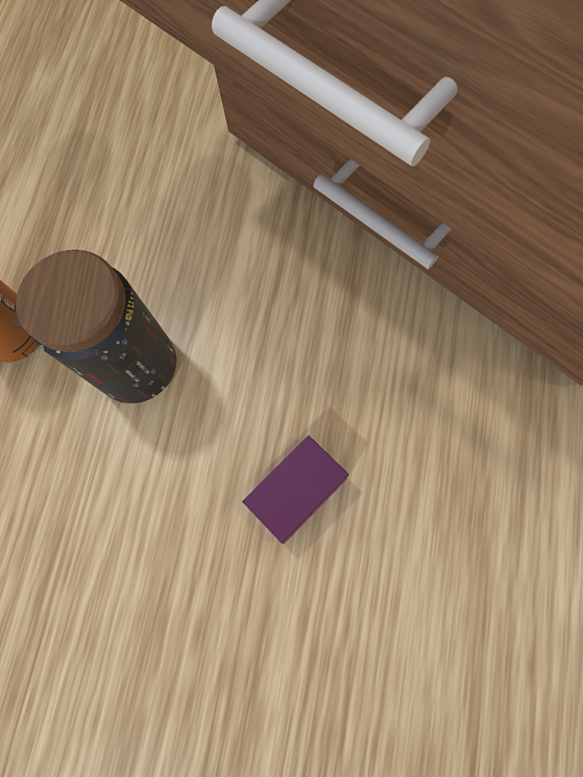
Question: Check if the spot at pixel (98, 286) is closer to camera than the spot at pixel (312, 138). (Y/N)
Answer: Y

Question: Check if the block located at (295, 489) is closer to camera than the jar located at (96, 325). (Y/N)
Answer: N

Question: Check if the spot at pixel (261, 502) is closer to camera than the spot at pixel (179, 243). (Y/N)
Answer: Y

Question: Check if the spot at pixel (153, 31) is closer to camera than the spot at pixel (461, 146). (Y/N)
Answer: N

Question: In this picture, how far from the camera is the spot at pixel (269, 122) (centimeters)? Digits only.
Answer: 43.0

